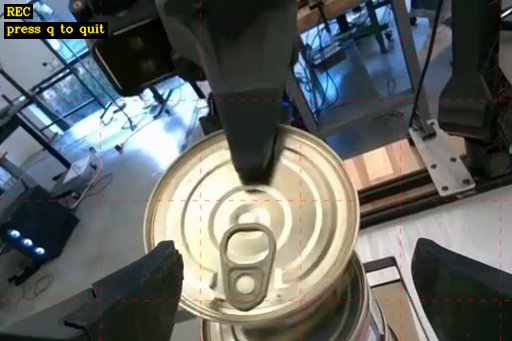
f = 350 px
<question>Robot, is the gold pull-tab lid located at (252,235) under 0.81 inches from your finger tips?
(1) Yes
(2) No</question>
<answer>2</answer>
